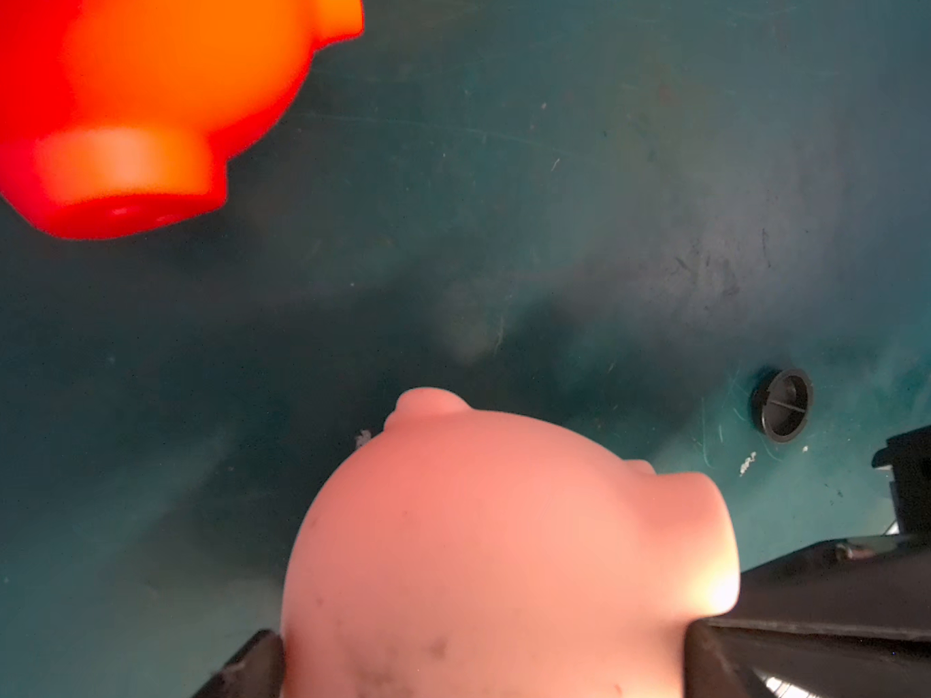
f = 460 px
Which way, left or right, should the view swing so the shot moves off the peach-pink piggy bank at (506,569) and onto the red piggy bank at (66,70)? left
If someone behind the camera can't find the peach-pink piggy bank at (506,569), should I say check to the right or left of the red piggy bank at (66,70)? right
